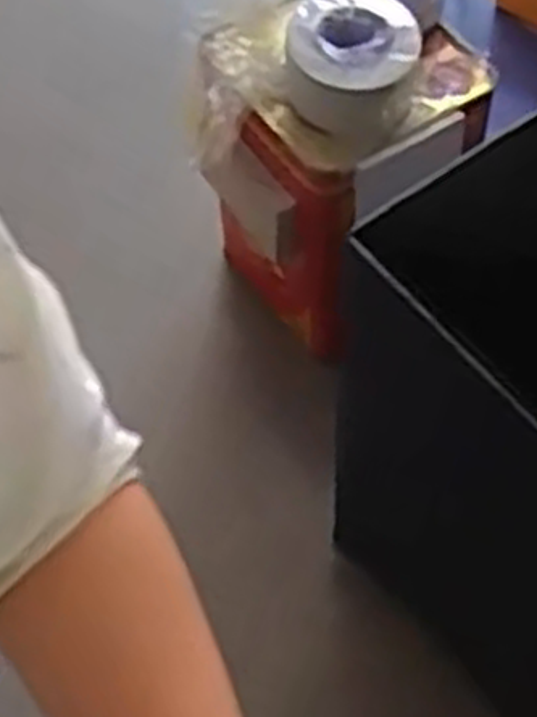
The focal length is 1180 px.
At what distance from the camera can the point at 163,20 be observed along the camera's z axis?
1.90 meters

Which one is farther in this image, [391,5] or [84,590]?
[391,5]

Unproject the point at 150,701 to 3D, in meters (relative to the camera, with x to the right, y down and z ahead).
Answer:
(-0.041, 0.121, 0.416)

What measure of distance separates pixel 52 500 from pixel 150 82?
1.63m

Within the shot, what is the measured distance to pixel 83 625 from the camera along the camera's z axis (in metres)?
0.43

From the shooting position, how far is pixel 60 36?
1.97m

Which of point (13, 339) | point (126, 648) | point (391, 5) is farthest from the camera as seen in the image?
point (391, 5)

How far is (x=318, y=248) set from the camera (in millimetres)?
1297

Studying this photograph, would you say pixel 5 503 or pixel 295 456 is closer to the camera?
pixel 5 503

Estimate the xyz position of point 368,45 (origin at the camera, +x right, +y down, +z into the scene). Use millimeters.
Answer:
(98, -303, 1152)

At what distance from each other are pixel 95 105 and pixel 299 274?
0.78 metres

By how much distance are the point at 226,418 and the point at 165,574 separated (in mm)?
1293

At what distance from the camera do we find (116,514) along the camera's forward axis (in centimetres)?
44.7

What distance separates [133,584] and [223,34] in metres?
0.93

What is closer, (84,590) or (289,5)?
(84,590)

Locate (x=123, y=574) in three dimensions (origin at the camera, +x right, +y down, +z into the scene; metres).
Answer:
(-0.053, 0.079, 0.437)

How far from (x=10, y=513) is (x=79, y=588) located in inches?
2.29

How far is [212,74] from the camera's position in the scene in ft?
4.14

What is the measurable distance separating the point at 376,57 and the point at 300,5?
0.09 meters

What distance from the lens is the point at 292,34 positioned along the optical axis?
116.5 centimetres

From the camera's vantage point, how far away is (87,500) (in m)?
0.42

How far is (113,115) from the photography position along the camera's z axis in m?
1.99

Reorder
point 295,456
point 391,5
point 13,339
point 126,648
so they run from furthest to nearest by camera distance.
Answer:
point 295,456 > point 391,5 > point 126,648 > point 13,339
